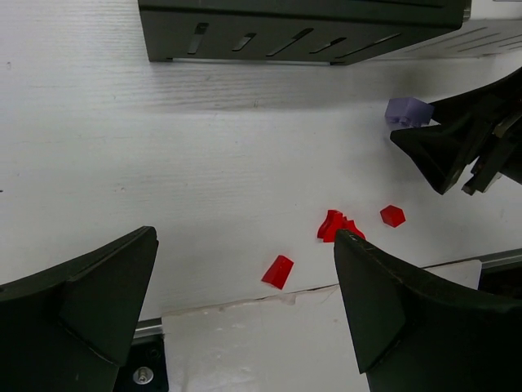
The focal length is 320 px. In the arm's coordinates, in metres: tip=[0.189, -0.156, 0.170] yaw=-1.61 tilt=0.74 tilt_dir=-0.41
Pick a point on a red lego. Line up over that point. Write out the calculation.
Red lego: at (392, 216)
Going straight down, the gripper lands at: (196, 184)
Offset right in the picture ~ 0.209 m
Offset up in the picture ~ -0.043 m
Picture right, in the arm's axes = (cos(yaw), sin(yaw)) = (cos(-1.61), sin(-1.61)) = (-0.039, -0.999)
Picture up, in the arm's axes = (-sin(yaw), cos(yaw)) = (0.999, -0.039)
Move = offset right * picture right + offset up * picture up = 0.209 * (-0.039, -0.999) + (-0.043) * (0.999, -0.039) = (-0.051, -0.207) m
Target = tip + move = (0.189, -0.156) + (-0.051, -0.207) = (0.138, -0.363) m
Length of the move = sqrt((-0.051)**2 + (-0.207)**2) = 0.213 m
Lined up already (within 0.02 m)? 0.213 >= 0.02, so no
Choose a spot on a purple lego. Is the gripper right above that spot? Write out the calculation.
Purple lego: at (409, 112)
Going straight down, the gripper lands at: (196, 184)
Offset right in the picture ~ 0.206 m
Offset up in the picture ~ 0.066 m
Picture right, in the arm's axes = (cos(yaw), sin(yaw)) = (cos(-1.61), sin(-1.61)) = (-0.039, -0.999)
Picture up, in the arm's axes = (-sin(yaw), cos(yaw)) = (0.999, -0.039)
Move = offset right * picture right + offset up * picture up = 0.206 * (-0.039, -0.999) + 0.066 * (0.999, -0.039) = (0.058, -0.208) m
Target = tip + move = (0.189, -0.156) + (0.058, -0.208) = (0.247, -0.364) m
Length of the move = sqrt(0.058**2 + (-0.208)**2) = 0.216 m
Lined up (within 0.02 m)? 0.216 >= 0.02, so no
